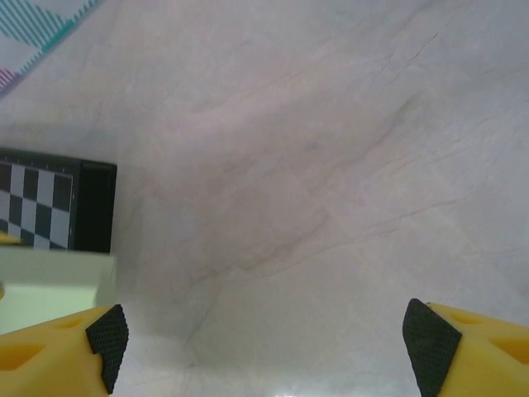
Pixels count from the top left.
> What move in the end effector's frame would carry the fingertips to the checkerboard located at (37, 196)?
left: 27.9 cm, down: 10.0 cm and forward: 29.0 cm
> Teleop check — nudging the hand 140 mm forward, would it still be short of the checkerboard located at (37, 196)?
yes
